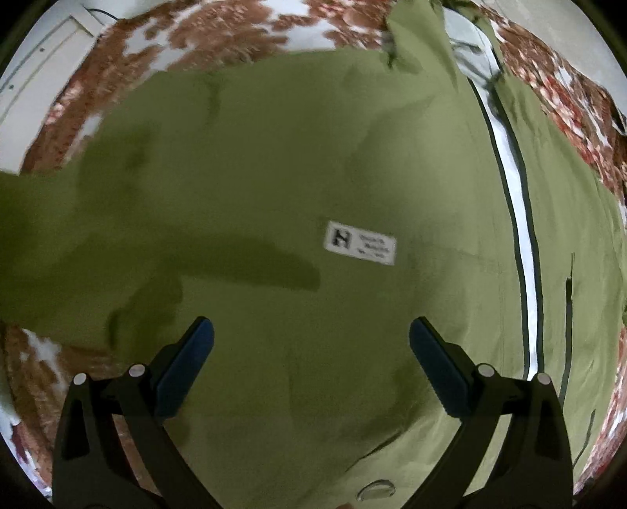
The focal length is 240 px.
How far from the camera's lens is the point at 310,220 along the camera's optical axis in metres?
0.159

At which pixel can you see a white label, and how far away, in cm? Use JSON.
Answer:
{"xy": [360, 243], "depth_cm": 15.7}

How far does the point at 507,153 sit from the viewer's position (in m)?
0.185

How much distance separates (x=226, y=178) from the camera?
16.0 centimetres

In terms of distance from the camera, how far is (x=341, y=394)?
5.17 inches

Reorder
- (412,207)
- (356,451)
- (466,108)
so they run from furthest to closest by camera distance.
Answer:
(466,108)
(412,207)
(356,451)

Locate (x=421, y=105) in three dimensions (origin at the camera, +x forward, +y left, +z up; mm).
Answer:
(183, -103, 143)

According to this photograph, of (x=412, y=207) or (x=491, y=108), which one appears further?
(x=491, y=108)

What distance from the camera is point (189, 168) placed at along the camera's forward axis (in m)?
0.158

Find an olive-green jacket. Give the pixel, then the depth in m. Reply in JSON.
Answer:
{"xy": [274, 176], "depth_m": 0.164}

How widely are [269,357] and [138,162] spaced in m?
0.189

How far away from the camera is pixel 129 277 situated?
0.137 m

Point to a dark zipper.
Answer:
(537, 274)

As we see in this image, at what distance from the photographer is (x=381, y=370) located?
136mm

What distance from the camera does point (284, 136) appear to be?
17.0 centimetres

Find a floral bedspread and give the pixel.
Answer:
[204, 27]

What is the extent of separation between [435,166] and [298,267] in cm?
13.9

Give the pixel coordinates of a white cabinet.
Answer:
(35, 90)

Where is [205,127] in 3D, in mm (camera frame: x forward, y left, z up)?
(170, 92, 107)

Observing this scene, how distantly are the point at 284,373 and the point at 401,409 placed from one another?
0.083 metres

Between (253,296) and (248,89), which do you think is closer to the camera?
(253,296)

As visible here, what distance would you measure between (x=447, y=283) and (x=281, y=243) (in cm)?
12.1
